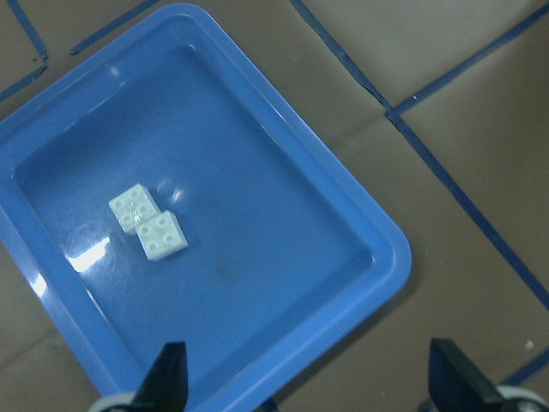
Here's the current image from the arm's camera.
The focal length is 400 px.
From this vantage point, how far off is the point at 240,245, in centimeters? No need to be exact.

35 cm.

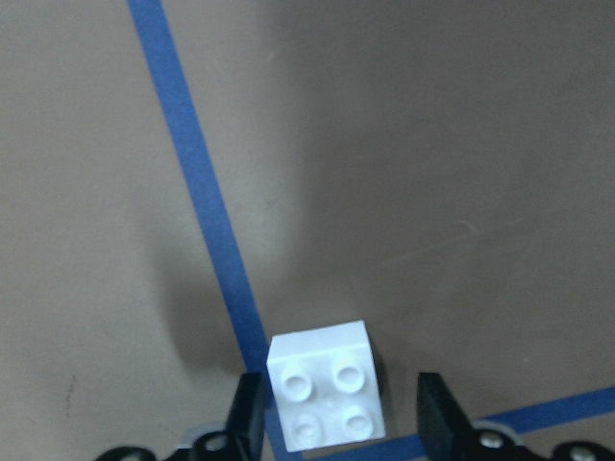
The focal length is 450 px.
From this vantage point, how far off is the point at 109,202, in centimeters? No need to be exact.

15 cm.

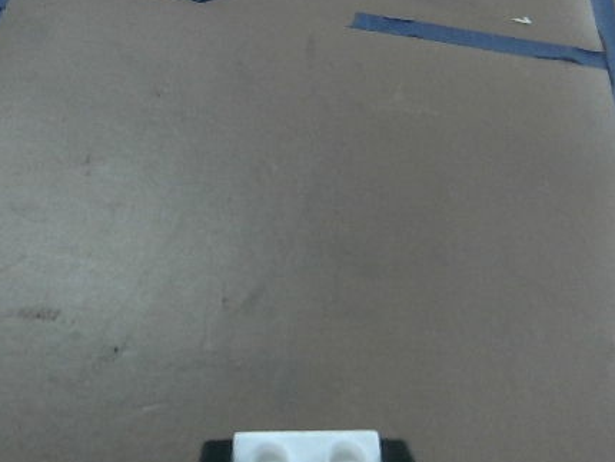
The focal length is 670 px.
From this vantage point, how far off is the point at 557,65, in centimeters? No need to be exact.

27 cm.

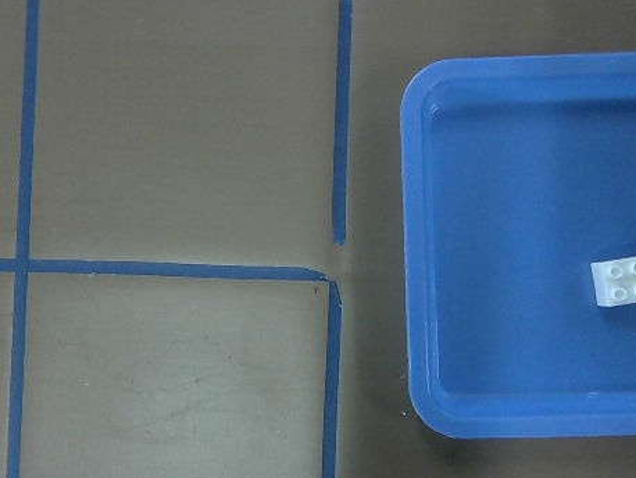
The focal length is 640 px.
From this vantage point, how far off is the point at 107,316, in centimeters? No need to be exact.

49 cm.

